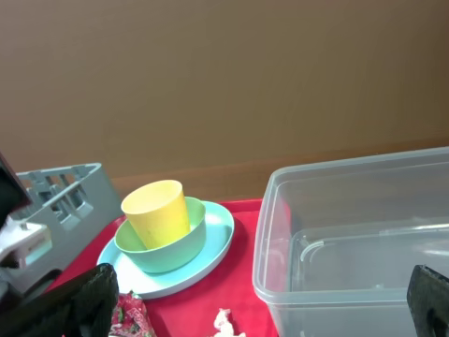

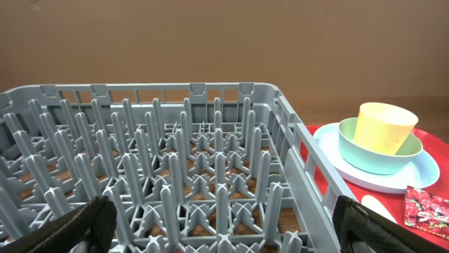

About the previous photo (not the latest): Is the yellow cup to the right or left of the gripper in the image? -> left
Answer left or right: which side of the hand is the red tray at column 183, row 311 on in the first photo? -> left
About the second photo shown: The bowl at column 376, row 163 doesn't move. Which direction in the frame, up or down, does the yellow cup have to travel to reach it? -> down
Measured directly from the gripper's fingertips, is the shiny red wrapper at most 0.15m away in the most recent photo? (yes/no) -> no
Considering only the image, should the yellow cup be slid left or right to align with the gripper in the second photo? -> left
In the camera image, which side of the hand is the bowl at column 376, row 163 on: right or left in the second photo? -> right
